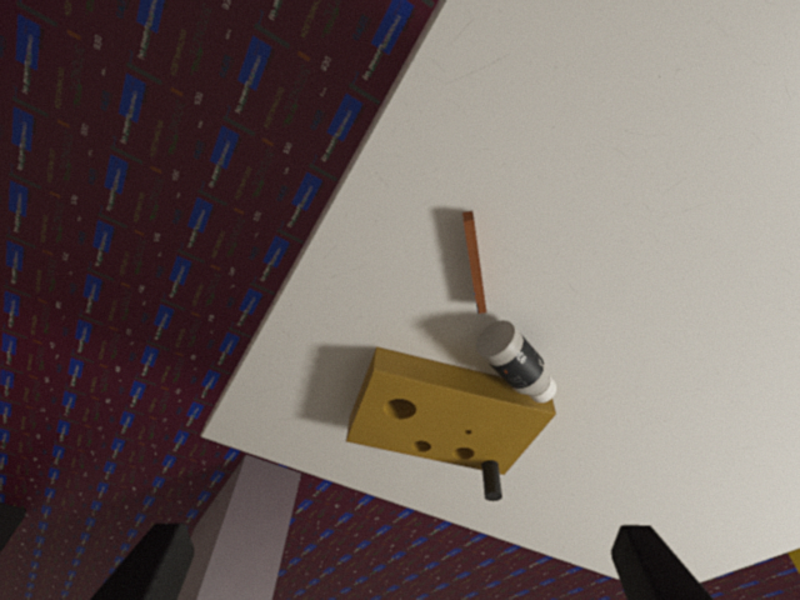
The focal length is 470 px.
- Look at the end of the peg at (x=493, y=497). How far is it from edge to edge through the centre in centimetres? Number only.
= 2
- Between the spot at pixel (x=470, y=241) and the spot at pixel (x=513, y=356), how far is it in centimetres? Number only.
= 12
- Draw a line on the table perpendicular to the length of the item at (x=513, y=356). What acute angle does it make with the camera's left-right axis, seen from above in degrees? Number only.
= 43
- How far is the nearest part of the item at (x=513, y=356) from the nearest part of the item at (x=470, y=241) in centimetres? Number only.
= 3
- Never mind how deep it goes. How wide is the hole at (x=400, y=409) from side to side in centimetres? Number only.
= 4
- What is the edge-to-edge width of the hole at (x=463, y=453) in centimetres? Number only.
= 3
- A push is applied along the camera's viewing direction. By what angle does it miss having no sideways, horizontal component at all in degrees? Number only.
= 40
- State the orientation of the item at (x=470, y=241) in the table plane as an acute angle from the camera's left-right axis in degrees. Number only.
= 78
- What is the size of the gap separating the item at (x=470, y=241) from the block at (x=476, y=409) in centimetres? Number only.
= 9
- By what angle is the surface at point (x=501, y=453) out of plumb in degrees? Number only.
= 90
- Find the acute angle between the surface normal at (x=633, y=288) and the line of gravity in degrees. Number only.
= 0
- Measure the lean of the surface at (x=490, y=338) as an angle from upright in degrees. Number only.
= 0
